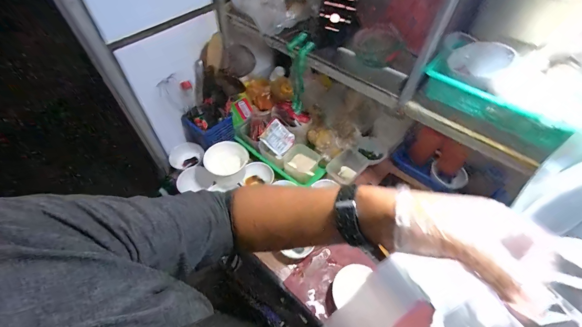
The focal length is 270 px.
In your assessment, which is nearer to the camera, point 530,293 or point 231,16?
point 530,293

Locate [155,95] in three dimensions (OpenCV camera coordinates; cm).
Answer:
(-36.1, -18.1, 72.3)

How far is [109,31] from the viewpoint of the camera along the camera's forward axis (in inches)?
27.44

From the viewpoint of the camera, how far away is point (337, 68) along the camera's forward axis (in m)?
0.575

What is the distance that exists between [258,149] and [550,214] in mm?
653

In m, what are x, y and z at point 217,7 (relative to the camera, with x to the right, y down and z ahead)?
(-0.186, -0.396, 0.688)

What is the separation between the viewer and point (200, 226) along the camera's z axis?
1.103ft

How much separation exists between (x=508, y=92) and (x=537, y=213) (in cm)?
33.7

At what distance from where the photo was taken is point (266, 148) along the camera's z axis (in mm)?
786

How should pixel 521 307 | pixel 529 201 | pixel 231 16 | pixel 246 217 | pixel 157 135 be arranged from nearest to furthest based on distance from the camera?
pixel 521 307
pixel 529 201
pixel 246 217
pixel 231 16
pixel 157 135

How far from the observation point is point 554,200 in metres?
0.214

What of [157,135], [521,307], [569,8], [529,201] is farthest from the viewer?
[157,135]

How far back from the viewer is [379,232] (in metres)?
0.277

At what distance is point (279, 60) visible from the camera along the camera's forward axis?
2.800 ft

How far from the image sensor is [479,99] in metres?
0.439

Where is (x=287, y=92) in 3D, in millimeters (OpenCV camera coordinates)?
(-11, -216, 820)

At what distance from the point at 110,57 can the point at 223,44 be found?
256 millimetres

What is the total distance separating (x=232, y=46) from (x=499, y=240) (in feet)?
2.161

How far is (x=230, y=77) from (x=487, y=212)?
0.636 meters

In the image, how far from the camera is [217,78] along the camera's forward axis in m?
0.699

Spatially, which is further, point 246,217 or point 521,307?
point 246,217

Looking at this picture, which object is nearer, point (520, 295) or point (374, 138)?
point (520, 295)

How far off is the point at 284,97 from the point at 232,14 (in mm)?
265
